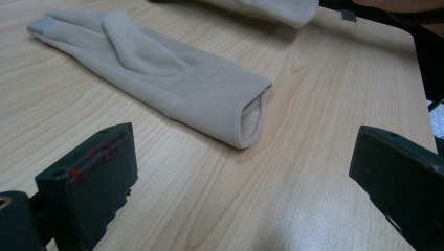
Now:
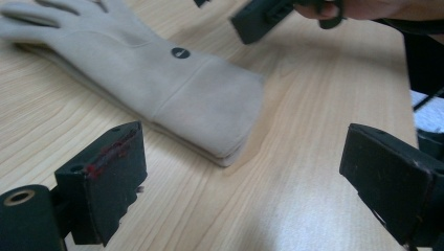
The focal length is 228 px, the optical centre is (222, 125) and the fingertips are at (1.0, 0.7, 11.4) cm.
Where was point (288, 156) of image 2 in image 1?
[302, 145]
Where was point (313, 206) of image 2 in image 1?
[330, 194]
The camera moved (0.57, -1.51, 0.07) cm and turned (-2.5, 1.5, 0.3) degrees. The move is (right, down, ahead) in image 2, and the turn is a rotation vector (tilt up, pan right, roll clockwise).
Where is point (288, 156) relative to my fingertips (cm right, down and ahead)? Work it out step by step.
Match in image 1: (302, 145)
Lens distortion: small
Without the rotation = (302, 145) rotated by (2.5, -1.5, -0.3) degrees = (295, 134)
Parallax in y = 134 - 156 = -22 px
Pixels from centre = 134 - 125 = 9 px
Depth = (focal length * move down - pixels from centre * move ahead) / parallax = (228 * (-1.51) - 9 * 0.07) / (-22) = (-344.28 - 0.63) / (-22) = -344.91 / (-22) = 15.7 cm
Right of the camera = (x - centre x) * depth / focal length = (288 - 222) * 15.7 / 228 = 4.5 cm
Down from the camera = (y - centre y) * depth / focal length = (156 - 125) * 15.7 / 228 = 2.1 cm
From the fingertips = (right, down, depth) - fingertips = (4.5, 2.1, 15.7) - (1.0, 0.7, 11.4) = (3.5, 1.4, 4.3) cm
Would the fingertips close on that exact spot? no
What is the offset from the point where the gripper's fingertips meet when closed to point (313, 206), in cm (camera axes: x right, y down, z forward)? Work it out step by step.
Match in image 1: (330, 194)
Lens distortion: small
Without the rotation = (330, 194) rotated by (2.5, -1.5, -0.3) degrees = (322, 182)
Parallax in y = 182 - 206 = -24 px
Pixels from centre = 182 - 125 = 57 px
Depth = (focal length * move down - pixels from centre * move ahead) / parallax = (228 * (-1.51) - 57 * 0.07) / (-24) = (-344.28 - 3.99) / (-24) = -348.27 / (-24) = 14.5 cm
Right of the camera = (x - centre x) * depth / focal length = (313 - 222) * 14.5 / 228 = 5.8 cm
Down from the camera = (y - centre y) * depth / focal length = (206 - 125) * 14.5 / 228 = 5.2 cm
From the fingertips = (right, down, depth) - fingertips = (5.8, 5.2, 14.5) - (1.0, 0.7, 11.4) = (4.8, 4.5, 3.1) cm
Would the fingertips close on that exact spot? no
